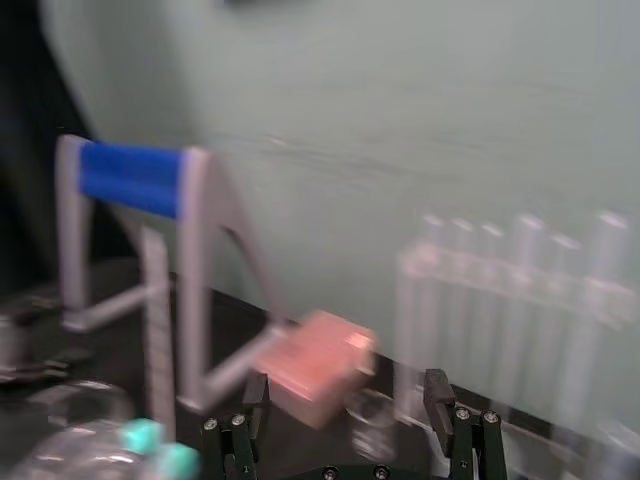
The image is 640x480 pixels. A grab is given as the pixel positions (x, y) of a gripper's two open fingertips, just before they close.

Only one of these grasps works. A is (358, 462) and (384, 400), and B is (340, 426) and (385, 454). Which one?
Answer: B

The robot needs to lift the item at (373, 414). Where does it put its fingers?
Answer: [[345, 409], [399, 449]]

